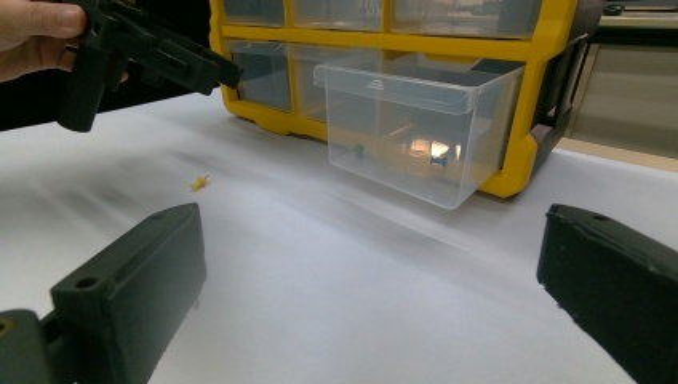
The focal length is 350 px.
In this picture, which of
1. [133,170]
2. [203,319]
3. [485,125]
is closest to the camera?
[203,319]

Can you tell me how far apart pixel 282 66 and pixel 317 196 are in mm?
184

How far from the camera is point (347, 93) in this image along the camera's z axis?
0.807 feet

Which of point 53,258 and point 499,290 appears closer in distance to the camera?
point 499,290

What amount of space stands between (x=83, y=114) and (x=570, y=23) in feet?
1.143

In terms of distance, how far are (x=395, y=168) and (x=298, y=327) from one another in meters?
0.125

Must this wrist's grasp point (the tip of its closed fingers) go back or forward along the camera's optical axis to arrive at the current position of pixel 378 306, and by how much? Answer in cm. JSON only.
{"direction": "forward", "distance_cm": 7.6}

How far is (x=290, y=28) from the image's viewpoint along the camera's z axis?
1.175 feet

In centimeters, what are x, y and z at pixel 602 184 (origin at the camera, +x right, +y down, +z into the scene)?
(22.7, -0.6, 29.7)

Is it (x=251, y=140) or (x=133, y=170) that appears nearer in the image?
(x=133, y=170)

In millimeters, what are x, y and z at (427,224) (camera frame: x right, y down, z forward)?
(65, 24, 253)

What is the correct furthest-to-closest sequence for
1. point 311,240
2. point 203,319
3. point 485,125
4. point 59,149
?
point 59,149 > point 311,240 > point 485,125 > point 203,319

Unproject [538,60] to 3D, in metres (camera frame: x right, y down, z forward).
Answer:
(0.127, -0.084, 0.220)

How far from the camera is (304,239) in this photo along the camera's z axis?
0.242 m

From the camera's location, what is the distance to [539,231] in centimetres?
24.3

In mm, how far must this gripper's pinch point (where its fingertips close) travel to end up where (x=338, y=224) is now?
145

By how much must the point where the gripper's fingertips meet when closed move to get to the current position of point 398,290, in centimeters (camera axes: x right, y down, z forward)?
(2.6, 5.0, 8.6)

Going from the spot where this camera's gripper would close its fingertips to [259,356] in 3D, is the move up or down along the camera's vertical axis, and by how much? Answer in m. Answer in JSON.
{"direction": "down", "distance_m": 0.072}

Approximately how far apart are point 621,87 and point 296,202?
1.221 m

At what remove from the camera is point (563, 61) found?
0.860 feet

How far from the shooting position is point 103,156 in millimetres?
381

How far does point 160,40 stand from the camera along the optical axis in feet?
0.752

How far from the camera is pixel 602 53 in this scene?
3.431ft

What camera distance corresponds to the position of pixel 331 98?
0.257 m

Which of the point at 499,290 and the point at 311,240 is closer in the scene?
the point at 499,290

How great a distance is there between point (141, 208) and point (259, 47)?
0.221m

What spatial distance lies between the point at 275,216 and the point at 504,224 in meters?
0.169
